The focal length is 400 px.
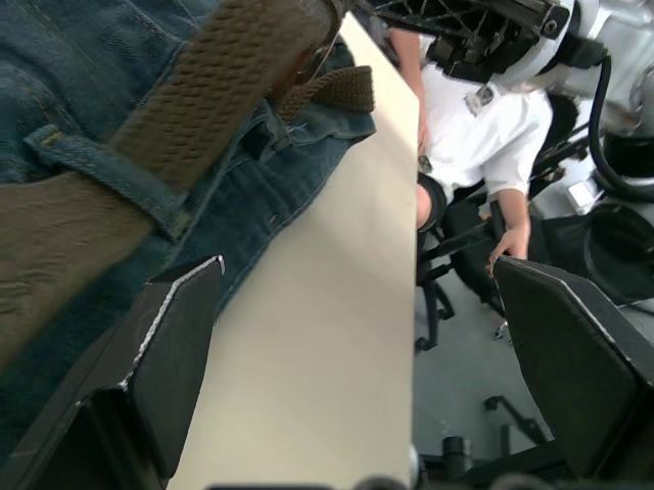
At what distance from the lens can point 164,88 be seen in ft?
0.482

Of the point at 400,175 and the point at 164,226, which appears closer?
the point at 164,226

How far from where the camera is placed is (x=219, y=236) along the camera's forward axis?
16.5cm

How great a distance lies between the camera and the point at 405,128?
0.482 m

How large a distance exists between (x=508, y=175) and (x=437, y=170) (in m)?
0.171

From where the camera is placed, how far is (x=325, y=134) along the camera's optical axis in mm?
263

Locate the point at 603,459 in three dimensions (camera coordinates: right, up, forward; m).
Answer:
(0.046, -0.036, 0.066)

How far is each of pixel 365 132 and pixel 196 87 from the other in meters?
0.181

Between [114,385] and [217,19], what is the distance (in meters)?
0.139

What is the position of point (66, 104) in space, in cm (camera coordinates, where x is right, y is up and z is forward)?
(-9.2, 5.0, 14.0)

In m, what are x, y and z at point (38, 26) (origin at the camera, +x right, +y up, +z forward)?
(-0.108, 0.082, 0.147)

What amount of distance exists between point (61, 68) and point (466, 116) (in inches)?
36.55

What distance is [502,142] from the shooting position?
949mm

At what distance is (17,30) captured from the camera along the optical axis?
0.460 ft

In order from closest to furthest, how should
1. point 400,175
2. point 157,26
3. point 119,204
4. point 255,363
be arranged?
1. point 119,204
2. point 255,363
3. point 157,26
4. point 400,175

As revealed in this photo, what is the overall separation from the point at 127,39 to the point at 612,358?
0.684 ft

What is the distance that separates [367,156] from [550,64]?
0.508 feet

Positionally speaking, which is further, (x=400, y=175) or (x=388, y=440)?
(x=400, y=175)

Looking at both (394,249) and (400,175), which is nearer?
(394,249)

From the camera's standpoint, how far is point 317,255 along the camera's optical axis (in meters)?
0.230

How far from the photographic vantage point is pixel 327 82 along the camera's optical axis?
256mm

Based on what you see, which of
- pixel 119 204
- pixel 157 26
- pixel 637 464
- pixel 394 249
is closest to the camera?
pixel 637 464

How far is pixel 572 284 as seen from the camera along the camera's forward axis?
0.076 m
